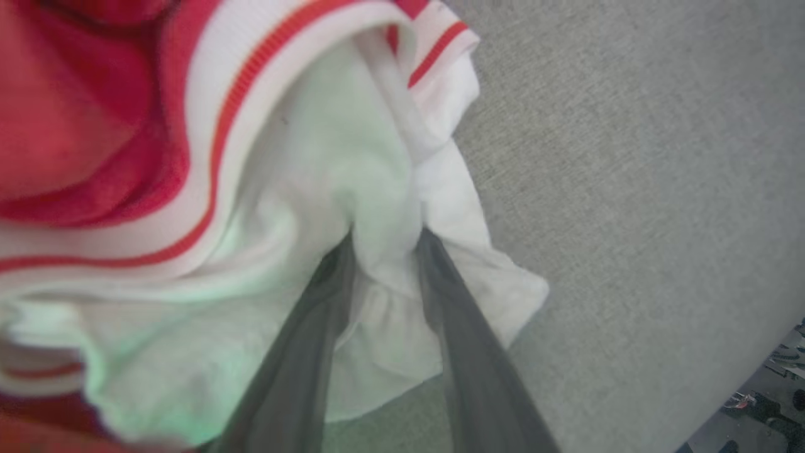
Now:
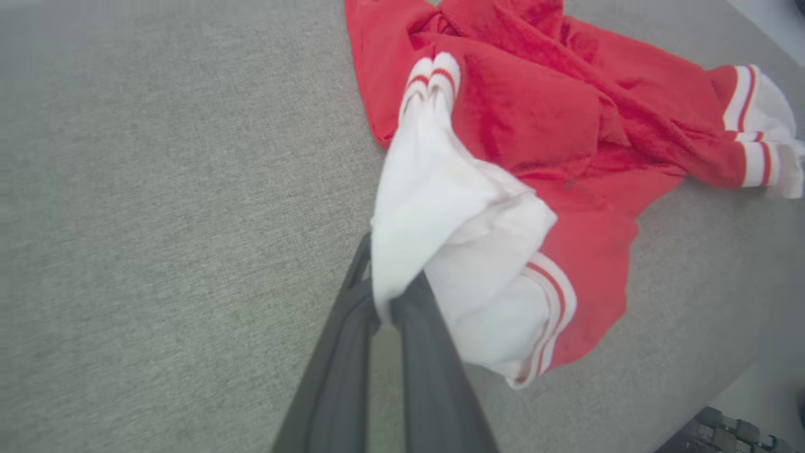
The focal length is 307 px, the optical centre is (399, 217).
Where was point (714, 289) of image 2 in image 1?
out of view
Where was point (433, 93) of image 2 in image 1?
moved
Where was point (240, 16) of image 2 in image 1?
out of view
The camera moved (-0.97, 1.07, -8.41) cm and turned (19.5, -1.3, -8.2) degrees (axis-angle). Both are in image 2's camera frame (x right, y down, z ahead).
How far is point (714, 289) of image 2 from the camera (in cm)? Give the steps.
Match in image 1: out of view, so can't triangulate
Estimated depth ≈ 19.4 cm
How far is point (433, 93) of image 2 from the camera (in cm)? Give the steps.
Match in image 1: it moved, so can't triangulate
Estimated depth ≈ 9.4 cm
